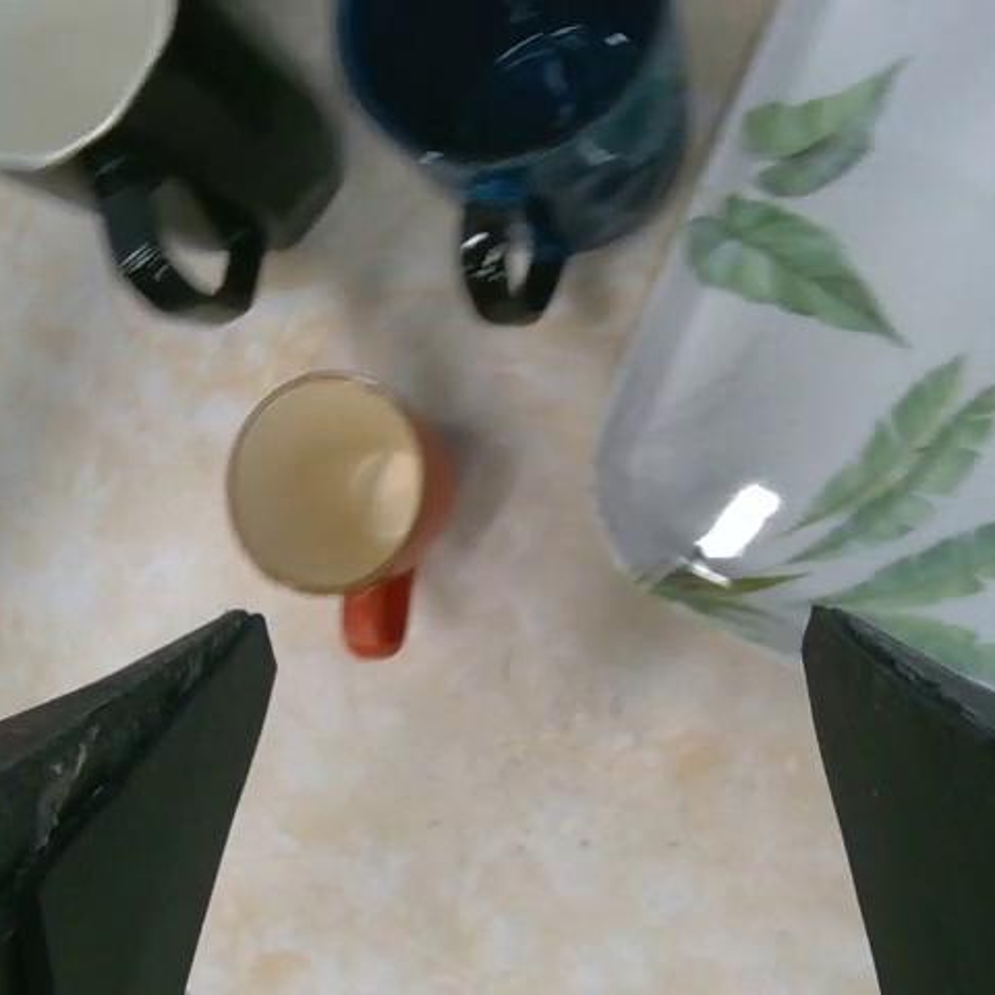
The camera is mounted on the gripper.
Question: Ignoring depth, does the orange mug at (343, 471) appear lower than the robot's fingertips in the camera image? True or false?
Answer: False.

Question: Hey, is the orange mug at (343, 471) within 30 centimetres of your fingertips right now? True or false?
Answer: True.

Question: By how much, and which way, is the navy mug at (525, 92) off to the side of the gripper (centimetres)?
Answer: Left 0.7 centimetres.

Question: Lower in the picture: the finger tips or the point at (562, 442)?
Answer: The finger tips.

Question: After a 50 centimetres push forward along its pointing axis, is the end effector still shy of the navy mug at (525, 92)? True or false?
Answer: False.

